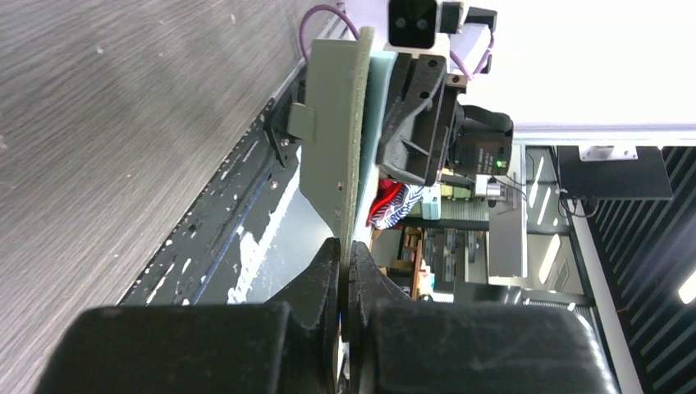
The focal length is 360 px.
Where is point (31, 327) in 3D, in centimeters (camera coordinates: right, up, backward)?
(-16.5, -6.7, -18.3)

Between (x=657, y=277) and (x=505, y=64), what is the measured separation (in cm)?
405.5

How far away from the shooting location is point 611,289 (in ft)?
13.127

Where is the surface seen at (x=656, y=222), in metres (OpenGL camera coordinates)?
(3.149, -0.231, -3.580)

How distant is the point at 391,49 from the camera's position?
0.305 m

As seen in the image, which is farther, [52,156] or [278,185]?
[278,185]

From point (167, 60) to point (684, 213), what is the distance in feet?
14.690

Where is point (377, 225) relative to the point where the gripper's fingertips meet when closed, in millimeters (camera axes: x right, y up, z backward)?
(80, -49, -771)

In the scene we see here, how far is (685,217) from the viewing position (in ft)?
10.771

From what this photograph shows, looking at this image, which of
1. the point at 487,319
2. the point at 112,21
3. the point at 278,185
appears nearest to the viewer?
the point at 487,319

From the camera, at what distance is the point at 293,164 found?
18.72 inches

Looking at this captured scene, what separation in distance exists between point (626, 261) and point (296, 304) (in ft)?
16.333

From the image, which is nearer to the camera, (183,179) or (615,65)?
(183,179)

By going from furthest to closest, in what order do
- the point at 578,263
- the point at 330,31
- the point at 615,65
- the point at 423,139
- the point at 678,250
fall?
the point at 578,263, the point at 678,250, the point at 615,65, the point at 330,31, the point at 423,139

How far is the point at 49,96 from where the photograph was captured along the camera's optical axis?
0.186 meters

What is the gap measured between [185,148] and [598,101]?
2.711 ft

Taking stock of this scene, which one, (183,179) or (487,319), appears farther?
(183,179)

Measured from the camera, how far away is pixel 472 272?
175.95 inches

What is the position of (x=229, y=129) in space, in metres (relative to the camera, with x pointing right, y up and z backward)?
(-0.115, 0.068, -0.343)

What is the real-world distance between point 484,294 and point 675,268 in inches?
69.75

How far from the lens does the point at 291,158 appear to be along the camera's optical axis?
46.6 cm

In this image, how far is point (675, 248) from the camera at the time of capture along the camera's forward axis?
332.7 centimetres

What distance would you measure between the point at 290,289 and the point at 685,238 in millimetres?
4477

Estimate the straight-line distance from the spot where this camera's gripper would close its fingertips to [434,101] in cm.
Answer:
17.0

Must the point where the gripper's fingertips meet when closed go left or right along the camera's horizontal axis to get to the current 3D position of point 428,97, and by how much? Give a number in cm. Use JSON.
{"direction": "right", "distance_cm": 6.2}

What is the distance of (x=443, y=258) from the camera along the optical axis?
4.699m

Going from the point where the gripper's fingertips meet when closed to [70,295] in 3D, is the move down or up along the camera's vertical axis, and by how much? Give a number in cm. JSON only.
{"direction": "down", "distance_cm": 3.8}
